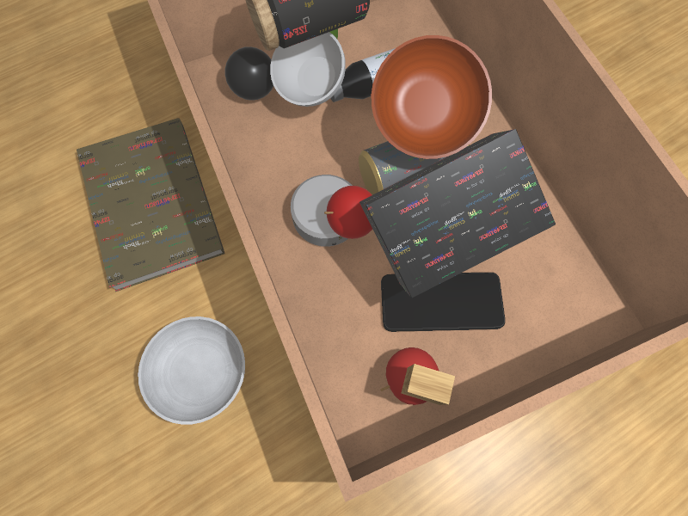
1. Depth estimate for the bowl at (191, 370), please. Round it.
22 in.
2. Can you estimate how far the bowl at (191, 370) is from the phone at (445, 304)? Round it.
12 in.
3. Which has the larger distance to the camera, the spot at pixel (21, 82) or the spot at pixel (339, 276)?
The spot at pixel (21, 82).
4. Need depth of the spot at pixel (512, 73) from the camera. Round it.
25 in.
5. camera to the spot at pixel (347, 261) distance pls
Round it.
24 in.
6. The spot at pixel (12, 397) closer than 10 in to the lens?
No.
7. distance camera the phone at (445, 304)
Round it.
23 in.
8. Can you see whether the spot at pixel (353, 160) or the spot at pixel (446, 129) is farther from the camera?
The spot at pixel (353, 160).
